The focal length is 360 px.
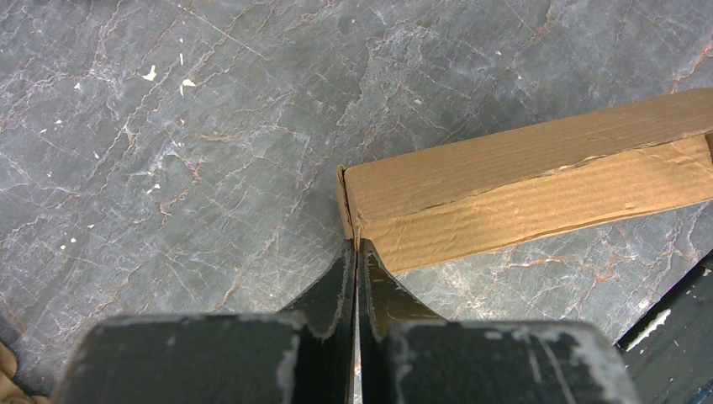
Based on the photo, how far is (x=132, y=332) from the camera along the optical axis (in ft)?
0.112

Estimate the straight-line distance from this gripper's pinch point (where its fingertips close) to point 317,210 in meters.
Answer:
0.102

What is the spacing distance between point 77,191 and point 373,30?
0.740 ft

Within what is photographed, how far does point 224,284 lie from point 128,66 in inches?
6.28

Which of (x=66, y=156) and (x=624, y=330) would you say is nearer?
(x=66, y=156)

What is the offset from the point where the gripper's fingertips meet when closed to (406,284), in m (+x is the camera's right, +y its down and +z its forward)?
(0.032, 0.037, 0.099)

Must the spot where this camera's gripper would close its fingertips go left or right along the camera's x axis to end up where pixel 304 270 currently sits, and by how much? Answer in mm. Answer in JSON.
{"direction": "left", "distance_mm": 36}

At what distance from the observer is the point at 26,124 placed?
23.2cm

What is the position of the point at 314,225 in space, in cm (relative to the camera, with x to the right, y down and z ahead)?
(-3.2, 1.5, 24.5)

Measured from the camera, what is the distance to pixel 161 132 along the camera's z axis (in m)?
0.240

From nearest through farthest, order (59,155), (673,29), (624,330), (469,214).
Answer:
(469,214), (59,155), (624,330), (673,29)

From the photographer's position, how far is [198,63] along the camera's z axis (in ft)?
0.806

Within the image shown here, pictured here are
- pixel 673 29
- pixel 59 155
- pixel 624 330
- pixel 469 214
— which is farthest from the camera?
pixel 673 29

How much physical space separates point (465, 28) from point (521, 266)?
0.585 ft

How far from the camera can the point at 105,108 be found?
23.7cm

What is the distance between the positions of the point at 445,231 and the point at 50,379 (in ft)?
0.837

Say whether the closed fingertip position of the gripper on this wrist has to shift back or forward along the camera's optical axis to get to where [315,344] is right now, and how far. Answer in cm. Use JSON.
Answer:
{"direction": "back", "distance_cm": 10.7}

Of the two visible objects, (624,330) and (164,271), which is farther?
(624,330)

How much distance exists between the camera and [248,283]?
0.238m

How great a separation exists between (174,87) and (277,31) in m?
0.079

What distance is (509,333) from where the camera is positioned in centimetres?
3.3

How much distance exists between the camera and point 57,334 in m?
0.224

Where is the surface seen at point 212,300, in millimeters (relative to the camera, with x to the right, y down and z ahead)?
(-97, 63, 235)

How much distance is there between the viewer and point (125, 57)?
0.791 ft

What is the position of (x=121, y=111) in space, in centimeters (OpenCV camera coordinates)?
(-15.9, -6.1, 23.8)

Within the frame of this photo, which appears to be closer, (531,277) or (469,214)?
(469,214)

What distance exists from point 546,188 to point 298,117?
0.161 metres
